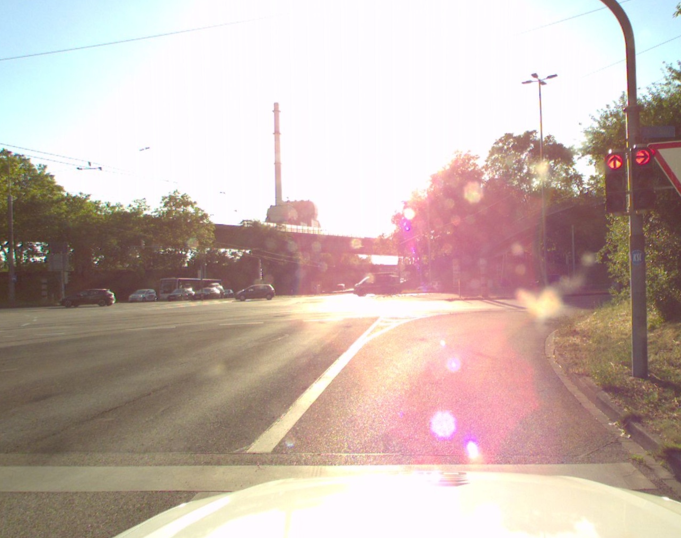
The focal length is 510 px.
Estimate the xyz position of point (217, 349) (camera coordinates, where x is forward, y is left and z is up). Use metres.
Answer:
(12.25, 2.68, -1.81)

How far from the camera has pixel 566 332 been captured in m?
11.5

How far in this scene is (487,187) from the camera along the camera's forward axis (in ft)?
245

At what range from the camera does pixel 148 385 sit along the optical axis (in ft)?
26.8

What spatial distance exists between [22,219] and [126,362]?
62290 mm

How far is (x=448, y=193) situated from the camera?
76355mm

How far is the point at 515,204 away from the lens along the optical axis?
240ft

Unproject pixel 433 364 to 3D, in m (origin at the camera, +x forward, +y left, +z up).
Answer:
(8.67, -1.66, -1.63)

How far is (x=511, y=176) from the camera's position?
7123 centimetres

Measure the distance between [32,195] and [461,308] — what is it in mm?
57202

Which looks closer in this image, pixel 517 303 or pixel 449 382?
pixel 449 382

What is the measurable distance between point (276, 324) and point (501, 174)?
60373 millimetres

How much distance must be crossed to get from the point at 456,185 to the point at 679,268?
69622 millimetres

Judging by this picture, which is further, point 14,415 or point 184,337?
point 184,337

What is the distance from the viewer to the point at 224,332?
53.2ft

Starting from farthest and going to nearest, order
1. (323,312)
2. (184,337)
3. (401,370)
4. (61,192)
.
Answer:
(61,192)
(323,312)
(184,337)
(401,370)

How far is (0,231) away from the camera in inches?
2396

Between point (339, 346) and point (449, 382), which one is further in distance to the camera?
point (339, 346)

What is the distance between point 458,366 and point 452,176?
7259 centimetres

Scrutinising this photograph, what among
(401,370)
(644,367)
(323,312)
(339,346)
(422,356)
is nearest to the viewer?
(644,367)

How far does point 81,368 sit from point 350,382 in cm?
570

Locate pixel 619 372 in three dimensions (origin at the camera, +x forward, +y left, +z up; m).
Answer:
(6.15, -3.64, -1.32)

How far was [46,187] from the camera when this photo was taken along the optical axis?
6555cm
